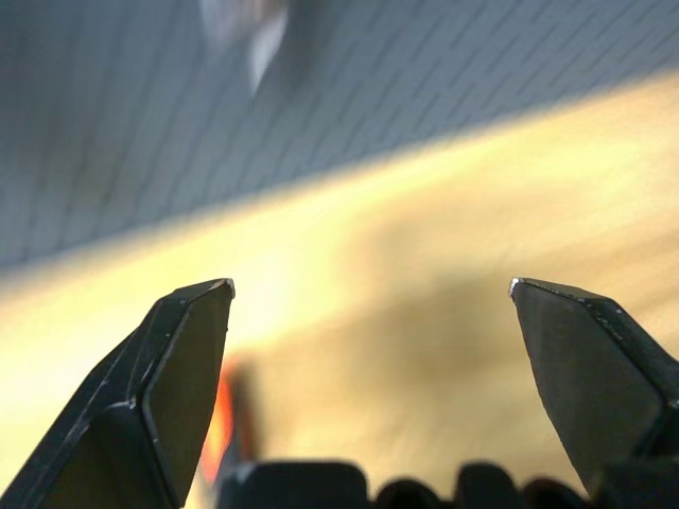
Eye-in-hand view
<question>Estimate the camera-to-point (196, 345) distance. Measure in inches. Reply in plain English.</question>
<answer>Somewhere near 3.1 inches.</answer>
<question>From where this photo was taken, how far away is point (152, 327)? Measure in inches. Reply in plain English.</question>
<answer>About 2.8 inches from the camera.</answer>
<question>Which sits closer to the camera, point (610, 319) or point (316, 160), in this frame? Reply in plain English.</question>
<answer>Should be point (610, 319).</answer>
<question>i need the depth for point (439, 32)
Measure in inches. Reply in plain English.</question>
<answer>Its depth is about 9.0 inches.</answer>
